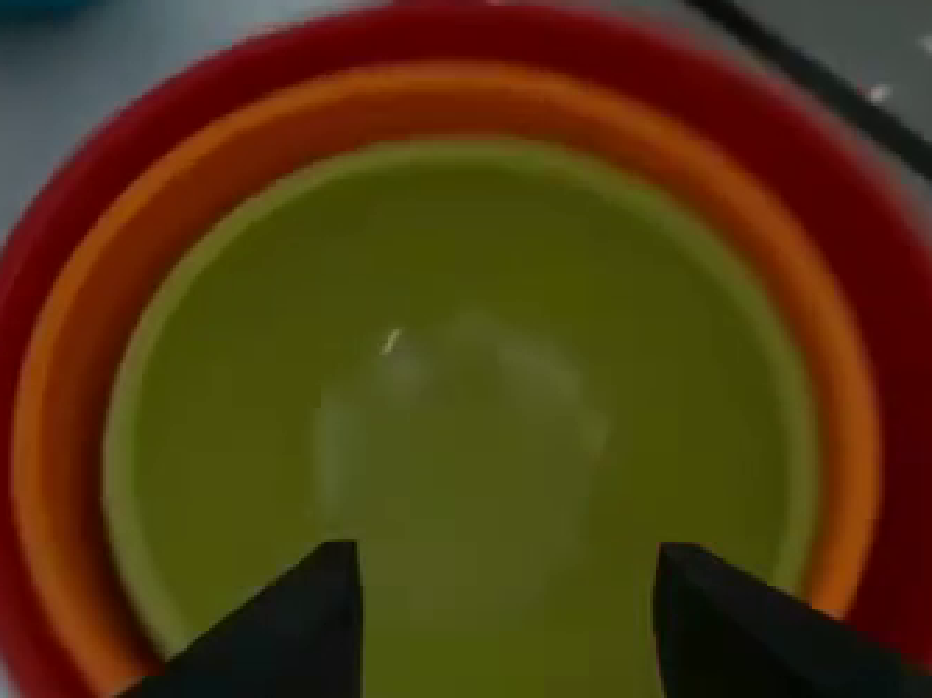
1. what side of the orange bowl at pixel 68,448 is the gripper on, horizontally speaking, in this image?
Right
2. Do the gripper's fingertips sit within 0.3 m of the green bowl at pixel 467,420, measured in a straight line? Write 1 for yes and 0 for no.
1
